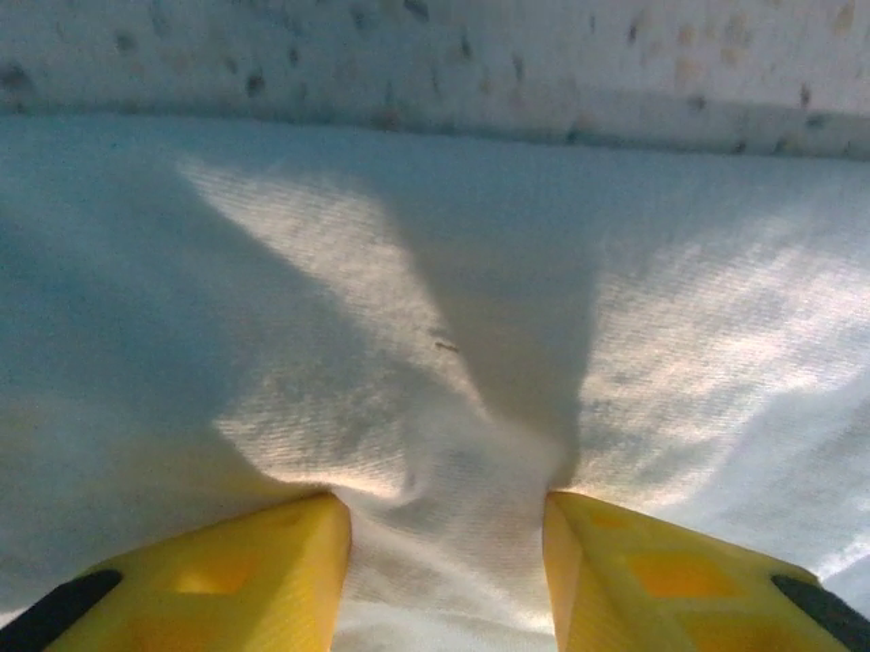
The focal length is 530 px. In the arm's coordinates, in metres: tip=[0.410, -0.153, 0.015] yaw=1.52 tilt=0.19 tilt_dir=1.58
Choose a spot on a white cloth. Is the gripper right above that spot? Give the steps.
White cloth: pixel (437, 329)
Going straight down, the gripper lands at: (442, 519)
Gap right in the picture ~ -0.001 m
Gap up in the picture ~ 0.039 m
Picture right, in the arm's axes = (cos(yaw), sin(yaw)) = (cos(1.52), sin(1.52)) = (0.051, 0.999)
Picture up, in the arm's axes = (-sin(yaw), cos(yaw)) = (-0.999, 0.051)
Move = gap right * picture right + gap up * picture up = -0.001 * (0.051, 0.999) + 0.039 * (-0.999, 0.051) = (-0.039, 0.001) m
Target = tip + move = (0.410, -0.153) + (-0.039, 0.001) = (0.371, -0.152) m
Distance to move = sqrt((-0.039)**2 + 0.001**2) = 0.039 m
Lined up (within 0.02 m)? 0.039 >= 0.02, so no
